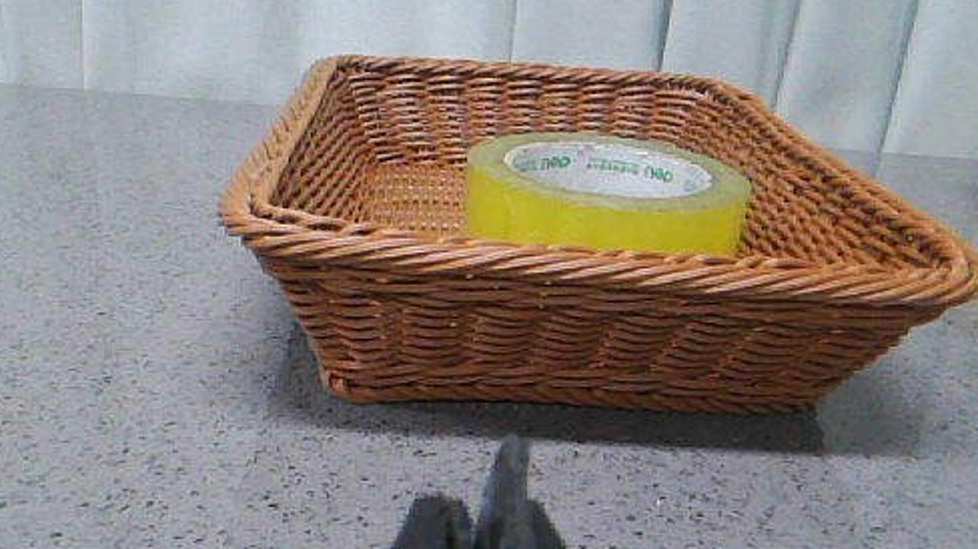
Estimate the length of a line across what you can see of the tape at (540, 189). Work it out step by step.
Real size: about 10.3 cm
Opposite edges: (468, 181), (747, 202)
Size in pixels = sqrt((747 - 468)^2 + (202 - 181)^2) = 280 px
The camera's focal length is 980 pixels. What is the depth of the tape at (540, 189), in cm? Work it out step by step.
Depth = focal length * real size / size in pixels = 980 * 10.3 / 280 = 36.0 cm
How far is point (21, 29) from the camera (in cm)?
71.7
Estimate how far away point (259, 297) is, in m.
0.404
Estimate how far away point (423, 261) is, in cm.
27.3
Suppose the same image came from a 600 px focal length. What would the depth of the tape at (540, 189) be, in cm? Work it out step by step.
Depth = focal length * real size / size in pixels = 600 * 10.3 / 280 = 22.1 cm
